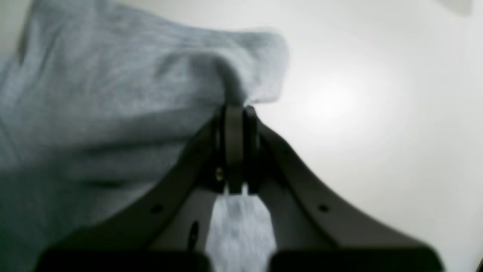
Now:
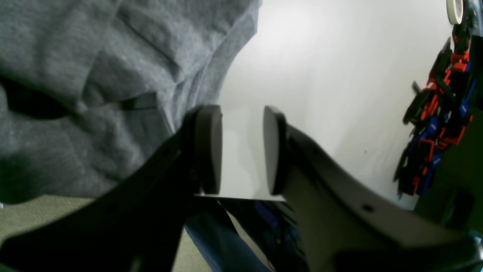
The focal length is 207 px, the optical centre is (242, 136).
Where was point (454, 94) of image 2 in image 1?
out of view
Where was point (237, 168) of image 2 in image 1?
out of view
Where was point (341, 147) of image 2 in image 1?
out of view
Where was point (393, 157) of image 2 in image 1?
out of view
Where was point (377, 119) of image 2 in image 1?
out of view
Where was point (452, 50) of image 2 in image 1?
out of view
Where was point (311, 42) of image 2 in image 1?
out of view
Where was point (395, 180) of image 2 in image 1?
out of view
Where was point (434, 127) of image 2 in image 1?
out of view
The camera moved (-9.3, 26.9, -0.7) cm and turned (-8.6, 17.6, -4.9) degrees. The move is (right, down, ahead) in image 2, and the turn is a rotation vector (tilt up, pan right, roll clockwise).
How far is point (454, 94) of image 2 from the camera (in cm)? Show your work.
Same point in image 1: out of view, so can't triangulate
Estimated depth ≈ 54.0 cm
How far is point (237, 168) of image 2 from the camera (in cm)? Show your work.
Same point in image 1: out of view, so can't triangulate
Estimated depth ≈ 26.0 cm
